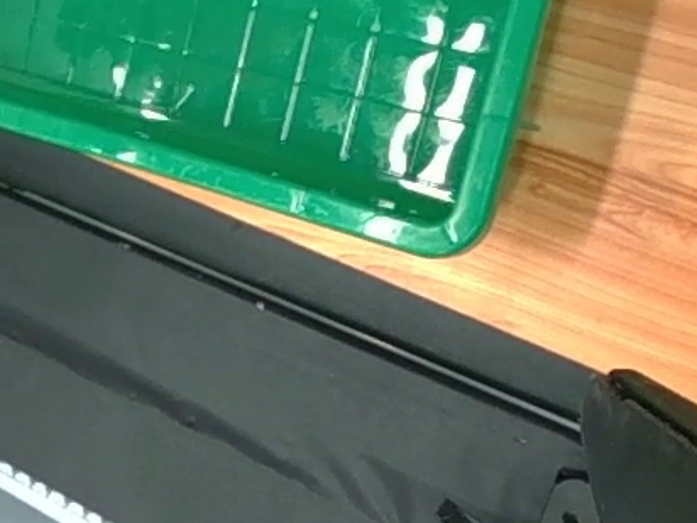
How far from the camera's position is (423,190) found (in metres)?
0.416

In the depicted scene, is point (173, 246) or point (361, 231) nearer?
point (361, 231)

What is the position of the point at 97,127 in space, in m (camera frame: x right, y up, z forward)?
(-0.097, 0.051, 0.412)

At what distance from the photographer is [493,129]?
1.146 feet

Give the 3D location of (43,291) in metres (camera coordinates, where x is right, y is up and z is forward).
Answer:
(-0.140, -0.014, 0.492)

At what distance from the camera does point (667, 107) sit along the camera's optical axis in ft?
1.274

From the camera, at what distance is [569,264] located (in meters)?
0.403

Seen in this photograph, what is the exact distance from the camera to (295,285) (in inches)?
17.63

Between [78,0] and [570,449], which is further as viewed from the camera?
[78,0]

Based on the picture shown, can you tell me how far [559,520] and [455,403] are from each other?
5.6cm

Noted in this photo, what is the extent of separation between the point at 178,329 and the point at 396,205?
11.5 cm

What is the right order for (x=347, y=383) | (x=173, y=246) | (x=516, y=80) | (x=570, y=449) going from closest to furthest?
(x=516, y=80) → (x=570, y=449) → (x=347, y=383) → (x=173, y=246)

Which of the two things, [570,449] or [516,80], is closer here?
[516,80]

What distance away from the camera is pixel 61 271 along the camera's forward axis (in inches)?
19.24

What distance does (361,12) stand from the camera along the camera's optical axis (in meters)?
0.427

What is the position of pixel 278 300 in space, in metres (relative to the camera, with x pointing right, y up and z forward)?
(-0.030, -0.016, 0.450)

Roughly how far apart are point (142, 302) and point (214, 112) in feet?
0.291

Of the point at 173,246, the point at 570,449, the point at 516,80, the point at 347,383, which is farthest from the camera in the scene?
the point at 173,246

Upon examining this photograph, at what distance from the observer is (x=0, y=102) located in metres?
0.420

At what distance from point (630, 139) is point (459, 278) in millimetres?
80

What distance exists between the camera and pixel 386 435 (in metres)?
0.429

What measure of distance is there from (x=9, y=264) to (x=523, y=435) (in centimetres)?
24.8

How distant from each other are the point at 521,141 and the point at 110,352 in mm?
201
